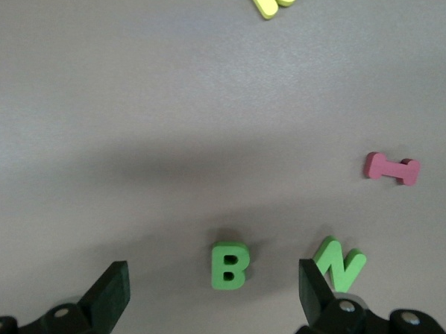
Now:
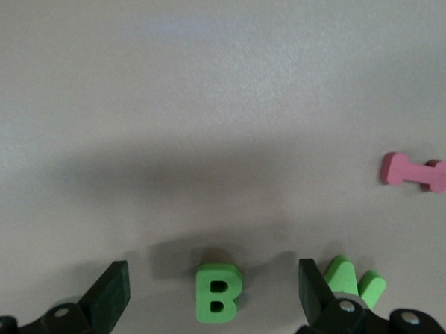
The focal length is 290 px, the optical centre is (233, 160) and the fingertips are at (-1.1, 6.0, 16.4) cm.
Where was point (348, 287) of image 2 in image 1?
[336, 261]
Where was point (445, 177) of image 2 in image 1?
[416, 173]
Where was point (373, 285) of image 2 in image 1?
[356, 260]
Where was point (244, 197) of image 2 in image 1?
[251, 187]
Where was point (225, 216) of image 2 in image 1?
[235, 203]
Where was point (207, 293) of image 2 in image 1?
[221, 265]
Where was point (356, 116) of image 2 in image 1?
[344, 122]
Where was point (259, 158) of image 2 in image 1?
[265, 155]
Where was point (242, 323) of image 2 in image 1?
[249, 289]
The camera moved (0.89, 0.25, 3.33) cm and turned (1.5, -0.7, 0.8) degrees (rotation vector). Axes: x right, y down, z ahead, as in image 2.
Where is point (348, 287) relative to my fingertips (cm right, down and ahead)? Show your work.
Same point in image 1: (336, 261)
Lens distortion: small
Without the rotation = (336, 261) rotated by (-1.5, 0.7, -0.8) degrees = (342, 269)
Shift in y = 269 - 287 = -18 px
Pixels from centre = 269 - 160 = 109 px
Depth = (focal length * move down - pixels from centre * move ahead) / shift = (290 * 0.25 - 109 * 3.33) / (-18) = (72.5 - 362.97) / (-18) = -290.47 / (-18) = 16.1 cm
Right of the camera ≈ 6.5 cm
Down from the camera ≈ 7.2 cm
Offset = (right, down, depth) - fingertips = (6.5, 7.2, 16.1) - (-1.1, 6.0, 16.4) = (7.6, 1.2, -0.3) cm
Between the fingers? no
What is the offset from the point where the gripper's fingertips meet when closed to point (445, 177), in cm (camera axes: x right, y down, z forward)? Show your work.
Same point in image 1: (416, 173)
Lens distortion: small
Without the rotation = (416, 173) rotated by (-1.5, 0.7, -0.8) degrees = (421, 178)
Shift in x = 421 - 445 = -24 px
Pixels from centre = 421 - 233 = 188 px
Depth = (focal length * move right - pixels from centre * move ahead) / shift = (290 * 0.89 - 188 * 3.33) / (-24) = (258.1 - 626.04) / (-24) = -367.94 / (-24) = 15.3 cm
Right of the camera ≈ 11.4 cm
Down from the camera ≈ 1.0 cm
Offset = (right, down, depth) - fingertips = (11.4, 1.0, 15.3) - (-1.1, 6.0, 16.4) = (12.5, -5.0, -1.1) cm
Between the fingers? no
